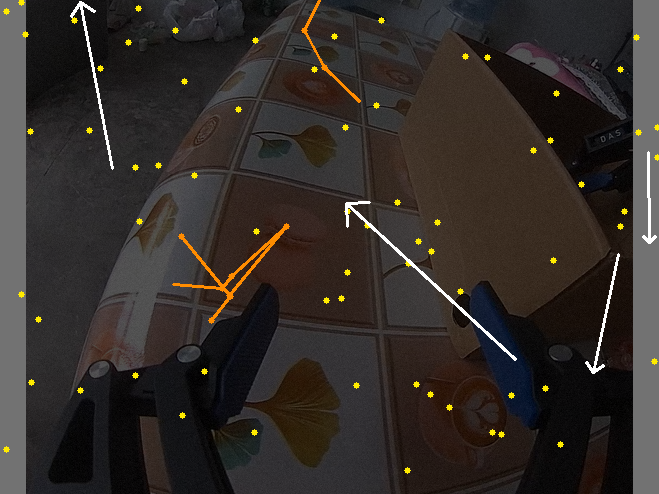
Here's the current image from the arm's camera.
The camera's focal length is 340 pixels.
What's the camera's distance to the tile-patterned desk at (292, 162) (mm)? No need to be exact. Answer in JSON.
{"answer_mm": 239}
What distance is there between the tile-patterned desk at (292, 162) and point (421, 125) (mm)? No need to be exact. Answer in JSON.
{"answer_mm": 112}
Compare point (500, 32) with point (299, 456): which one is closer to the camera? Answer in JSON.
{"answer": "point (299, 456)"}
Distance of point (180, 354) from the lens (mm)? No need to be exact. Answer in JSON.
{"answer_mm": 79}
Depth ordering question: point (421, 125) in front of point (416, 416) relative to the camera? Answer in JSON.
{"answer": false}
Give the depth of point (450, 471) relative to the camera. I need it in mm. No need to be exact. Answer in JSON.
{"answer_mm": 139}
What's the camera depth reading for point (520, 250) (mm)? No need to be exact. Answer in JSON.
{"answer_mm": 137}
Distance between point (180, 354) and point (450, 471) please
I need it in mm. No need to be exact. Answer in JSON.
{"answer_mm": 147}
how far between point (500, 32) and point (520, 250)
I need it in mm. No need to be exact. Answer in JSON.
{"answer_mm": 2329}
